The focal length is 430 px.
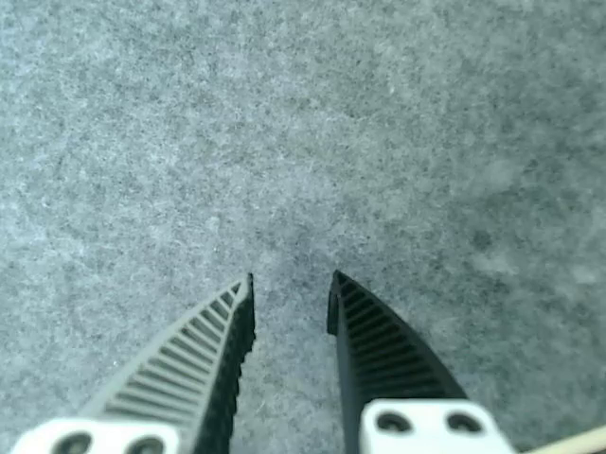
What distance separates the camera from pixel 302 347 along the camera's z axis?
146mm

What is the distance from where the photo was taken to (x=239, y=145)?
145mm

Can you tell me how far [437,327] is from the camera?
14.4 cm

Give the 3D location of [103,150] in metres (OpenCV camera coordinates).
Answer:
(-0.069, -0.026, 0.148)

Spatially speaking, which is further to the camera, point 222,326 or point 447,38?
point 447,38

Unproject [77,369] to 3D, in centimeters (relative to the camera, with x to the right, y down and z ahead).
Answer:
(-7.9, 4.9, 15.0)

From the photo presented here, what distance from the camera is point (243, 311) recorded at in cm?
11.4

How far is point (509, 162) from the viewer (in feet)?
0.46

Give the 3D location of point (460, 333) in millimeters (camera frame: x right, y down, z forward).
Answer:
(53, 35, 143)

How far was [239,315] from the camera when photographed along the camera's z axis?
110 mm

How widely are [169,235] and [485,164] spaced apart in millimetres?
109

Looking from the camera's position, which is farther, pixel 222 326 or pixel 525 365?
pixel 525 365

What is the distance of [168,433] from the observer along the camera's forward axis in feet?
0.23

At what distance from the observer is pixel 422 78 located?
0.14m

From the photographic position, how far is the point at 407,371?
0.297ft

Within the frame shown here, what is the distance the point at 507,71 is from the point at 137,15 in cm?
12.5

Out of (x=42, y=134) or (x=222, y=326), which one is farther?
(x=42, y=134)

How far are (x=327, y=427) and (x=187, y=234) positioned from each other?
8.1cm

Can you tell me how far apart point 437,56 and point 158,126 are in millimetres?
96

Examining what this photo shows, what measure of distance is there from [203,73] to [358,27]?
0.05 m

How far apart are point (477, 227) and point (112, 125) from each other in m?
0.13
